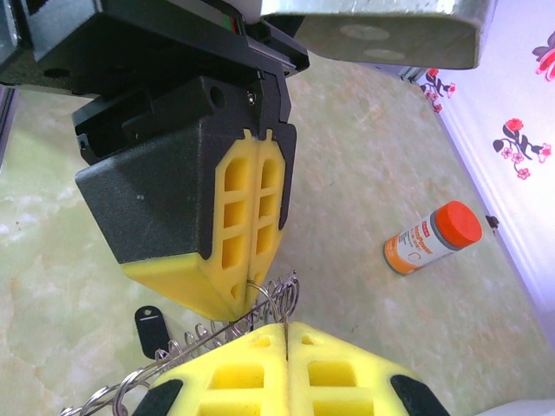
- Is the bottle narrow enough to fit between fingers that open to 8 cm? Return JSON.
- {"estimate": true}
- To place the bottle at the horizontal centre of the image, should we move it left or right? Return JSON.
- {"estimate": "left"}
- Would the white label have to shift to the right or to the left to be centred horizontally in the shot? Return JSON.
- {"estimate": "left"}
